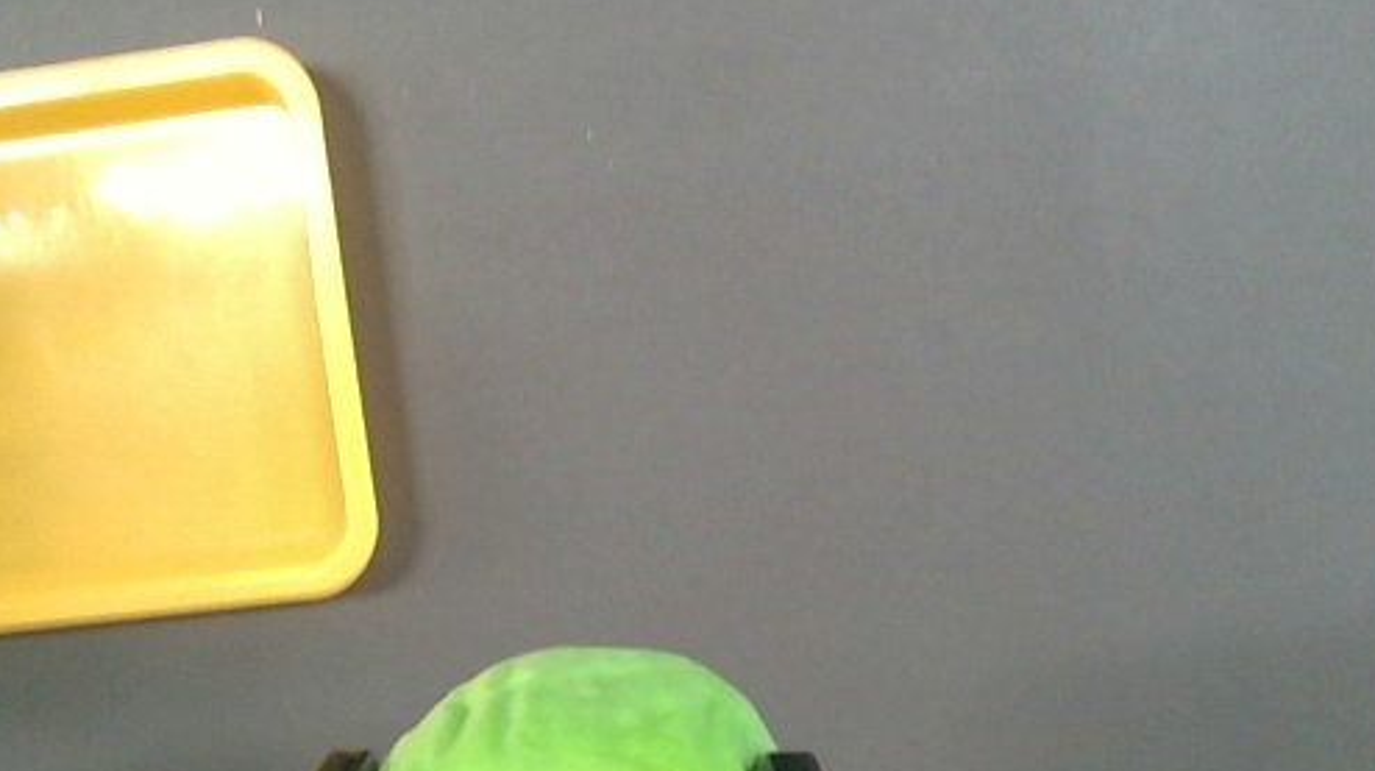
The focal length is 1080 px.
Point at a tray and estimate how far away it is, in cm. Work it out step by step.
Location: (82, 463)
Endpoints: (1, 76), (62, 627)
Size in the image = √((62 − 1)² + (627 − 76)²) = 554 px
True size ≈ 27.4 cm
Depth = focal length × true size / size in the image = 1080 × 27.4 / 554 = 53.4 cm
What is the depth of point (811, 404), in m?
0.530
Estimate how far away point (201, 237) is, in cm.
53.6
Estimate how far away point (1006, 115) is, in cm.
51.3
